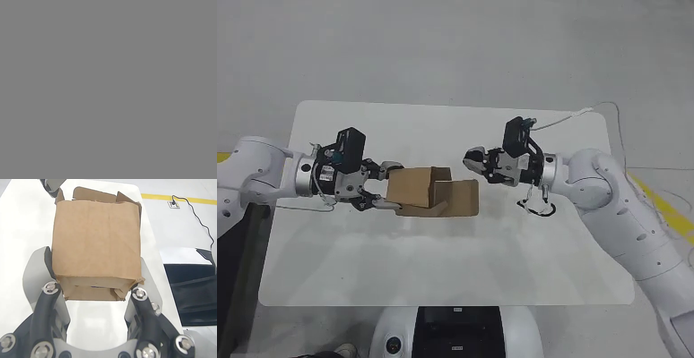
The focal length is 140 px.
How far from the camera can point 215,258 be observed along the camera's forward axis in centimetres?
47.5

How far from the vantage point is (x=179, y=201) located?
5.574 ft

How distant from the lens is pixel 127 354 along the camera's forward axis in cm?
6.5

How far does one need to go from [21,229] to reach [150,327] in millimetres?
500

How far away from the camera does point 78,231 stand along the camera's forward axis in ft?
0.373

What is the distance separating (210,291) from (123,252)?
0.789 metres

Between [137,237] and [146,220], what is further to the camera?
[146,220]

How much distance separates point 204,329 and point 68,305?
591mm

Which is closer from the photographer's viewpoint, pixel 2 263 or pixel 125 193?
pixel 2 263

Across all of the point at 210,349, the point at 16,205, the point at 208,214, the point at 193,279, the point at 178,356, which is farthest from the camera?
the point at 208,214

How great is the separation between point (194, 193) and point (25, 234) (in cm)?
216.6

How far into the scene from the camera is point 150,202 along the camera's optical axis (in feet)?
5.361

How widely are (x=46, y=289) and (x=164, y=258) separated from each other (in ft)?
2.517

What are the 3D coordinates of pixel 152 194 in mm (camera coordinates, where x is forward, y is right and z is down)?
(1709, 547, -916)

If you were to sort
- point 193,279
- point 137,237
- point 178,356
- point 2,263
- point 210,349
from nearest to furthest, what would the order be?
point 178,356 → point 137,237 → point 2,263 → point 210,349 → point 193,279

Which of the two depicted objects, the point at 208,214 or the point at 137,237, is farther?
the point at 208,214

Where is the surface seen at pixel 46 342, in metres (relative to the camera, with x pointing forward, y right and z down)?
(0.061, -0.028, 0.033)

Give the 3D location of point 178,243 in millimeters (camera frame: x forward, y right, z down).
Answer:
(1370, 668, -239)

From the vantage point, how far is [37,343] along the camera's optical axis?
0.202ft

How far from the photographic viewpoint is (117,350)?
6.6 centimetres

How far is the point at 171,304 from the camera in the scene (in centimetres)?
40.0

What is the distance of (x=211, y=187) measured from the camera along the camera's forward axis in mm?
1963

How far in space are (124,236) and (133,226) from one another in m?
0.013
